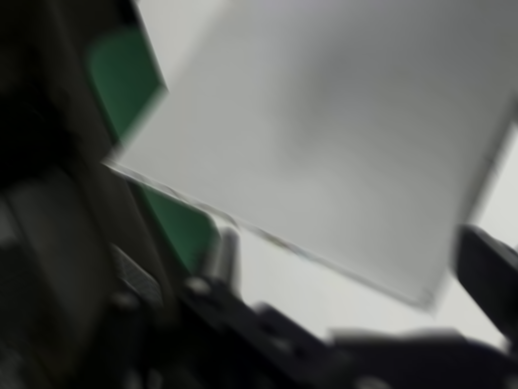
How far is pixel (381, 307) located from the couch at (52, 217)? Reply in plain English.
The real-world distance between pixel (381, 307) and the couch at (52, 217) is approximately 174.7 cm.
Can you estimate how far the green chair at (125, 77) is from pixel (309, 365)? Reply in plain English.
The 3D distance between pixel (309, 365) and the green chair at (125, 77) comes to 55.8 cm.
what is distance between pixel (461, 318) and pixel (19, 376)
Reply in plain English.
Pixel (461, 318) and pixel (19, 376) sit about 279.0 cm from each other.
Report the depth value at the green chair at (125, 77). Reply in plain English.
The depth of the green chair at (125, 77) is 56.2 cm.
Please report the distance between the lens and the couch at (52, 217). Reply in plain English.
The range from the camera to the couch at (52, 217) is 180.6 cm.
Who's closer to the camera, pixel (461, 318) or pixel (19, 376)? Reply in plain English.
Between pixel (461, 318) and pixel (19, 376), the one closer to the camera is pixel (461, 318).
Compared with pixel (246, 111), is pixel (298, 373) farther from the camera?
no
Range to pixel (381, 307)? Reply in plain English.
Seen from the camera, pixel (381, 307) lies at a depth of 40.7 cm.
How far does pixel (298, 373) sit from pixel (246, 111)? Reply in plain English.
Straight-line distance, pixel (246, 111) to pixel (298, 373): 20.1 cm.
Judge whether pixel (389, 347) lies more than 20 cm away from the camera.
no
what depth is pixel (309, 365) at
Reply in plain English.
The camera sees pixel (309, 365) at a depth of 7.9 cm.
